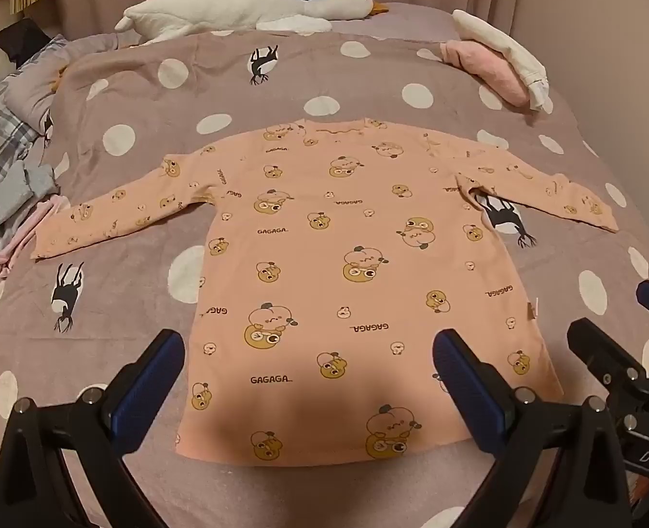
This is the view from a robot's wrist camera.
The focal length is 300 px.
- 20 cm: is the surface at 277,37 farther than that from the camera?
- Yes
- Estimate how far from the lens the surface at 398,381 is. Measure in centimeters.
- Its depth is about 23.8 cm.
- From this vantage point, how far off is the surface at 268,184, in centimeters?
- Approximately 37.7 cm.
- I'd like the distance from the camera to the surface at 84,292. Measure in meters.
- 0.277 m or so.
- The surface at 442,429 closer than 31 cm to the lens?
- Yes
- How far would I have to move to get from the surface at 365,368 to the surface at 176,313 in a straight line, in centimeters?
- roughly 19.2 cm
